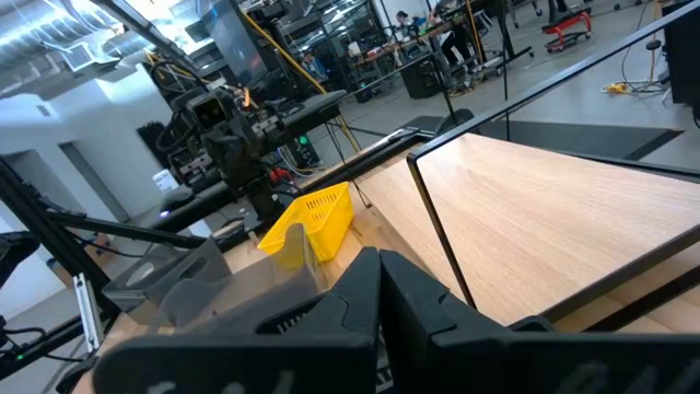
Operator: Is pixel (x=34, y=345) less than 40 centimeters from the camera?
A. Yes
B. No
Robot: B.
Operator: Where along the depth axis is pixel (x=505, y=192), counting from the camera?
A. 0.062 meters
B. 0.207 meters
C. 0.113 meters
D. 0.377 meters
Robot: D.
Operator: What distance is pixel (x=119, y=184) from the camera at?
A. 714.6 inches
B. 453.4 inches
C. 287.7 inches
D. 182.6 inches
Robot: D.
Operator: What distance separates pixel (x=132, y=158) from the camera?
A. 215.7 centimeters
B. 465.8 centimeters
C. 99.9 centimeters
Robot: B.
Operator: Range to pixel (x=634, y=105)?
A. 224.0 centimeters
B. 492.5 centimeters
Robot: A.
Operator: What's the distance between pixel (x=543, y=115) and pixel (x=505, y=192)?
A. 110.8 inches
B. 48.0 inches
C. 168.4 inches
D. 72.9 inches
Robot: A.
